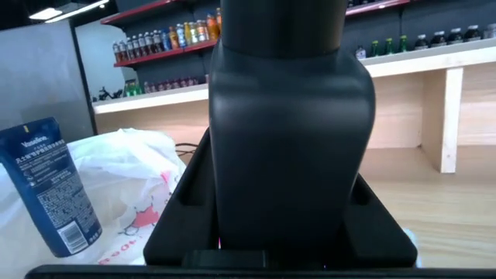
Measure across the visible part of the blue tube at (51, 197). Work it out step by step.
Real size ≈ 17.1 cm
Opposite edges: (21, 125), (75, 253)
Size in the image = √((75 − 21)² + (253 − 125)²) = 139 px
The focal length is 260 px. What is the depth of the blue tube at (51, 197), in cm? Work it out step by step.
Depth = focal length × real size ÷ size in the image = 260 × 17.1 ÷ 139 = 32.0 cm
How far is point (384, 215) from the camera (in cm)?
7.8
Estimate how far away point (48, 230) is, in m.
0.305
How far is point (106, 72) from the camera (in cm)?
396.5
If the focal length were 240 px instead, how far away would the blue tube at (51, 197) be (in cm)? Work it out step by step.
Depth = focal length × real size ÷ size in the image = 240 × 17.1 ÷ 139 = 29.5 cm
